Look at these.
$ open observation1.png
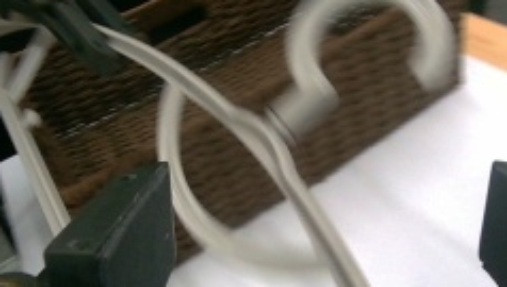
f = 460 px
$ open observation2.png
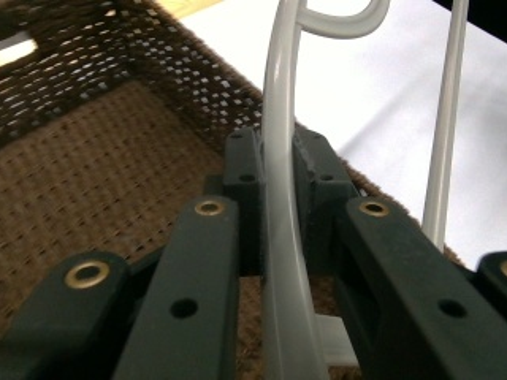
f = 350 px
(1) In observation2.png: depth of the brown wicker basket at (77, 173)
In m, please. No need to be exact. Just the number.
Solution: 0.33
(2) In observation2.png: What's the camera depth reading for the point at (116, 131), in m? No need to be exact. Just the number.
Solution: 0.36
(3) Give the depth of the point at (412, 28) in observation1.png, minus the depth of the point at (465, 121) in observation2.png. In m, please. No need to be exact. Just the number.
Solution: -0.06
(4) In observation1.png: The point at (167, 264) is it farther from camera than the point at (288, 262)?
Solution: Nope
